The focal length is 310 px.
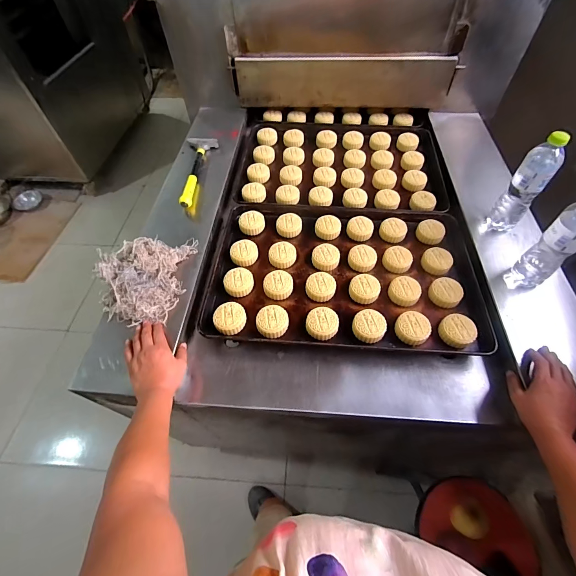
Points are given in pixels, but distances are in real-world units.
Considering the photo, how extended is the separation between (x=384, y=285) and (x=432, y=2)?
78.7cm

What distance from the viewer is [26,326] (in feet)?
5.471

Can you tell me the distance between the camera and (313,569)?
25.4 centimetres

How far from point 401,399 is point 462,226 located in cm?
46.0

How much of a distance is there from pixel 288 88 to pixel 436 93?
48.1cm

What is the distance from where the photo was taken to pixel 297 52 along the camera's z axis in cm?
92.7

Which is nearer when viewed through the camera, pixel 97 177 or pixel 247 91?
pixel 247 91

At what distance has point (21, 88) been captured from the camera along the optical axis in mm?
1644

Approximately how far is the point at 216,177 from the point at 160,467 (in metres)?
0.752

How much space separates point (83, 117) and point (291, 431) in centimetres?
231.6

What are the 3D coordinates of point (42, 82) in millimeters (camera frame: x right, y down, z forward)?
(-1365, -1148, 1719)

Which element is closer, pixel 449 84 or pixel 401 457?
pixel 449 84

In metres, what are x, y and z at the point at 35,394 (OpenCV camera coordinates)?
(-1.164, 0.491, 1.451)

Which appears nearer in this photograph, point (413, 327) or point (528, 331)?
point (413, 327)

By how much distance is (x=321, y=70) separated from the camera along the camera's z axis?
37.71 inches

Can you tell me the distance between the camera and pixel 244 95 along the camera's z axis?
102.7 centimetres

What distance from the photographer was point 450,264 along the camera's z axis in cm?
71.0

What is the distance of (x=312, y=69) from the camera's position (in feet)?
3.150

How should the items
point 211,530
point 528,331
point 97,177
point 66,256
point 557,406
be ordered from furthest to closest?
1. point 97,177
2. point 66,256
3. point 211,530
4. point 528,331
5. point 557,406

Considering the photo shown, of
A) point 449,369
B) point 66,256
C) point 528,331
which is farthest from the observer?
point 66,256

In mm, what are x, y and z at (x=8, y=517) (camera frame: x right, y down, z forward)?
(-1134, 932, 1292)

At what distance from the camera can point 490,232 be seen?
29.83 inches

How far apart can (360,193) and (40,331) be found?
177.4cm
